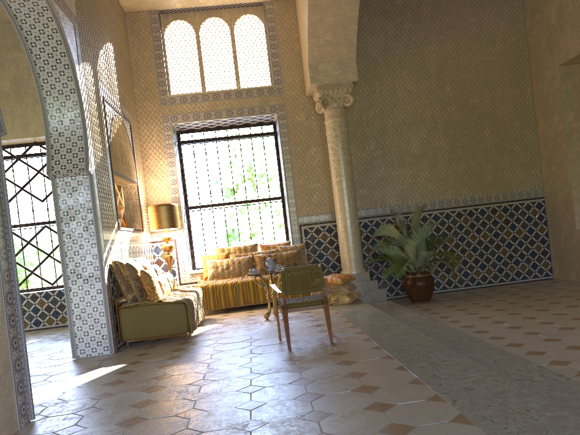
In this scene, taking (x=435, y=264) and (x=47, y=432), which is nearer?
(x=47, y=432)

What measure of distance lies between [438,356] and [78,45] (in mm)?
7860

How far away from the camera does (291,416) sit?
16.2 ft

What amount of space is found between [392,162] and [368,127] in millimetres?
1135

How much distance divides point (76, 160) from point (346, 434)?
22.7 feet

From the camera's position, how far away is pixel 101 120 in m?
10.6

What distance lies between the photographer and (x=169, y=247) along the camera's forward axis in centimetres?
1343

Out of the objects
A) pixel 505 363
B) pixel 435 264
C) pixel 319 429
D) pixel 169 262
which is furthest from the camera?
pixel 435 264

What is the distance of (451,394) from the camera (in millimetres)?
5060

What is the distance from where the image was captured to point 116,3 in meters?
13.5

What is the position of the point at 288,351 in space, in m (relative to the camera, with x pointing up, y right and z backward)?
(-1.95, -0.02, -7.83)

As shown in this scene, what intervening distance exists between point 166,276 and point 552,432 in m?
8.84

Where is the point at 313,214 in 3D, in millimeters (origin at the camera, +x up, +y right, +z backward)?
(87, 644, -14634)

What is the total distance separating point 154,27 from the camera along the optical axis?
14.5 meters

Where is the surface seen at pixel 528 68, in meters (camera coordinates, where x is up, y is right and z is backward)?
(4.12, 6.62, -15.23)

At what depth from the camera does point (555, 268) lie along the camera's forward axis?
585 inches

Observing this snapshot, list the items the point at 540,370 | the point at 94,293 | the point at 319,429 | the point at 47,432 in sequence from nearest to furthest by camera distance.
the point at 319,429 < the point at 47,432 < the point at 540,370 < the point at 94,293

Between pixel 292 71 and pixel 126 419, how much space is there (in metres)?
11.2

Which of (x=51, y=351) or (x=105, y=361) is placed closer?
(x=105, y=361)

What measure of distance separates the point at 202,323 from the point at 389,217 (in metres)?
5.99

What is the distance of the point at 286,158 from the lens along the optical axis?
14643 mm

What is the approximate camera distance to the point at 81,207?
30.6ft

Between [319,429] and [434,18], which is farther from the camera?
[434,18]
